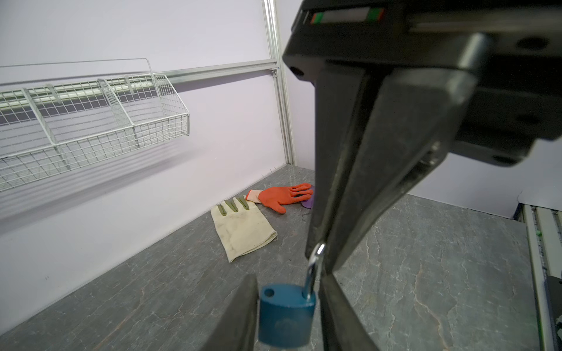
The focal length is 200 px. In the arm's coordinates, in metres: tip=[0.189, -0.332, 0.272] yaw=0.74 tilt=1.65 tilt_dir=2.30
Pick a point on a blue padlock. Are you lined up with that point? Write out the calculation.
Blue padlock: pixel (287, 301)
Spot straight below the gripper: (283, 286)
Gap right in the picture ≈ 0.003 m
Gap up in the picture ≈ -0.010 m
Picture right, in the arm's axes = (cos(yaw), sin(yaw)) = (cos(0.74), sin(0.74)) = (0.738, 0.674)
Picture up, in the arm's axes = (-sin(yaw), cos(yaw)) = (-0.674, 0.738)
Move = gap right × picture right + gap up × picture up = 0.003 × (0.738, 0.674) + (-0.010) × (-0.674, 0.738) = (0.009, -0.005) m
Goal = tip + move = (0.189, -0.332) + (0.009, -0.005) = (0.198, -0.337) m
Distance to move = √(0.009² + (-0.005)²) = 0.010 m
Lined up (within 0.02 m)? 0.010 < 0.02, so yes
